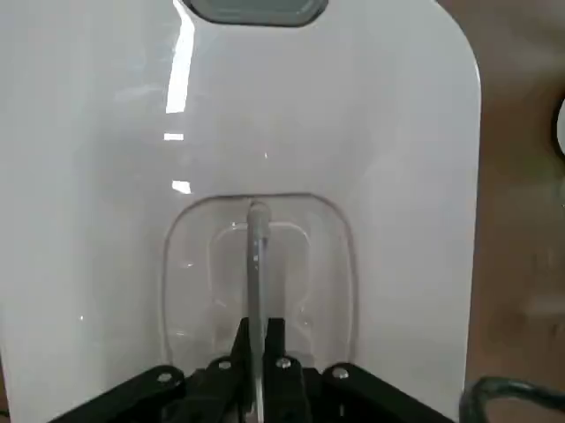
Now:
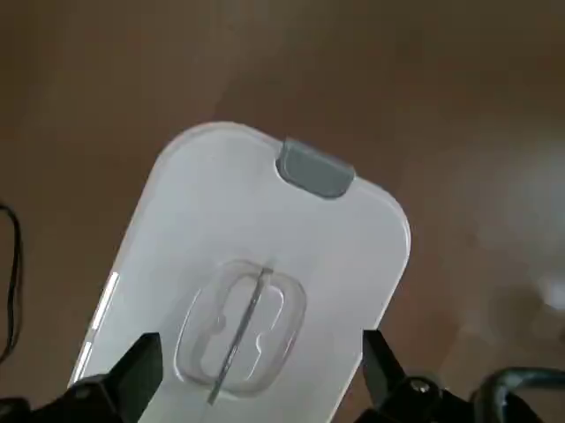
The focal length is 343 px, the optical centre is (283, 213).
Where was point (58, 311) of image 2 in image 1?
out of view
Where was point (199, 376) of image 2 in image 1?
out of view
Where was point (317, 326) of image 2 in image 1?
out of view
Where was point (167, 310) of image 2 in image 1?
out of view
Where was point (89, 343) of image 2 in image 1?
out of view
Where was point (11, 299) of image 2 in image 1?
out of view
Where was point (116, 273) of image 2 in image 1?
out of view
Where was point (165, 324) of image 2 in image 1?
out of view
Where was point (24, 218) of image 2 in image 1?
out of view
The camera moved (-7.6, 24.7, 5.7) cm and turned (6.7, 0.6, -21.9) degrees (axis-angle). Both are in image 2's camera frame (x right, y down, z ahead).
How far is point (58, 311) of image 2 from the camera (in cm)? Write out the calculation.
Match in image 1: out of view, so can't triangulate
Depth ~ 42.3 cm
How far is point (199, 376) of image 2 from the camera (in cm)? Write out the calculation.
Match in image 1: out of view, so can't triangulate
Depth ~ 30.7 cm
